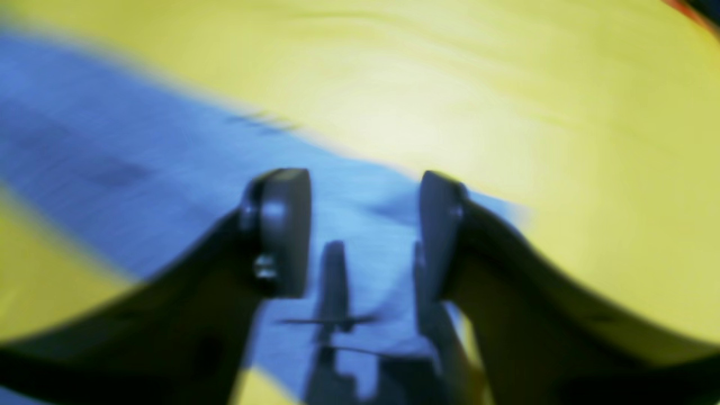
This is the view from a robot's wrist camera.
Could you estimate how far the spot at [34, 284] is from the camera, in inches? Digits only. 9.0
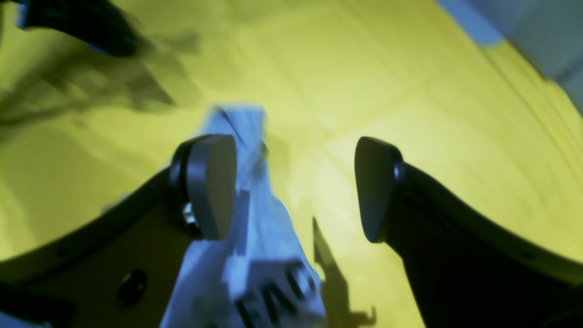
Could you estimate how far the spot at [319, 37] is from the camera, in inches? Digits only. 15.3
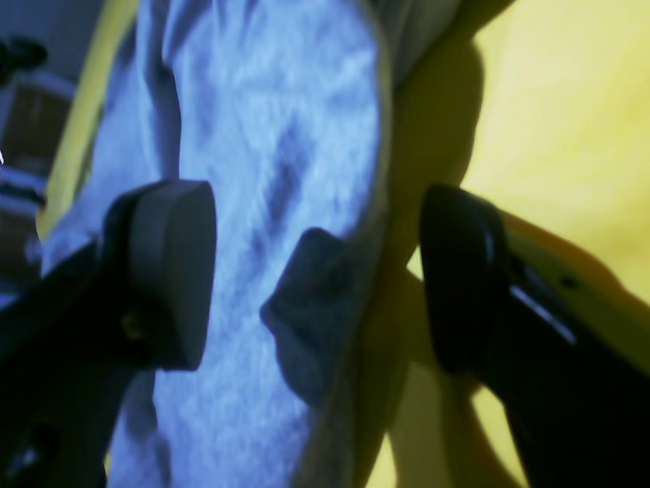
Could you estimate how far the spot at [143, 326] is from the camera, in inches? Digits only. 3.4
